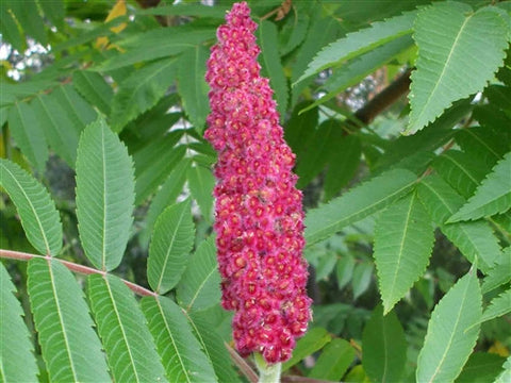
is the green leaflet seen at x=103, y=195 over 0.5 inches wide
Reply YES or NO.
YES
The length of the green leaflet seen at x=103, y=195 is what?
2.9 inches
